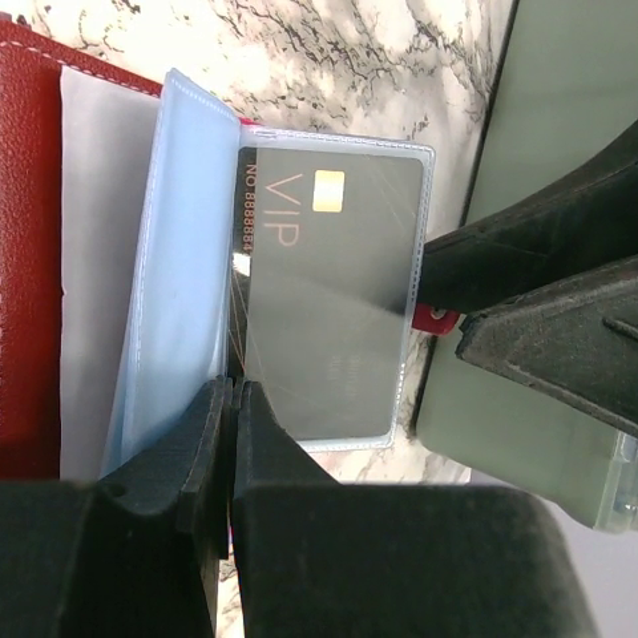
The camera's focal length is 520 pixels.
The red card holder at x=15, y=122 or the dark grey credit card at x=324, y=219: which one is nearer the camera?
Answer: The red card holder is closer to the camera.
